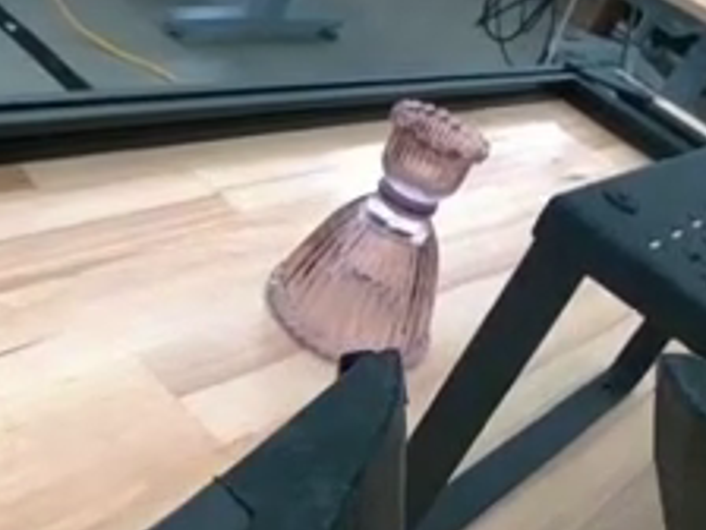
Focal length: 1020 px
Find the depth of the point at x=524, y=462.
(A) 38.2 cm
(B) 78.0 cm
A
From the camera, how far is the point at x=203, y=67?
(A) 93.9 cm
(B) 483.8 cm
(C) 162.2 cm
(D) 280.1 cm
D
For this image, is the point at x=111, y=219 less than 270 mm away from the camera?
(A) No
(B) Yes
A
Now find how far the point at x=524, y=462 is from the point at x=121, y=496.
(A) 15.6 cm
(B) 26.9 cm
A
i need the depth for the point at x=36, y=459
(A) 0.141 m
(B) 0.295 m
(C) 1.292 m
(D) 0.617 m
B
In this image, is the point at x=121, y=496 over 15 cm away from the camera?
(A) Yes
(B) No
A
